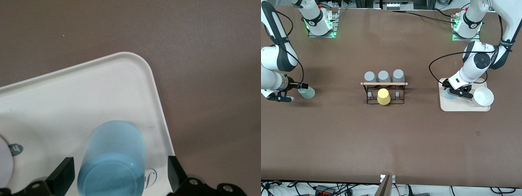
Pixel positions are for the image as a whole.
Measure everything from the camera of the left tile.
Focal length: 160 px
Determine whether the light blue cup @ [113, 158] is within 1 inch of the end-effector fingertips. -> no
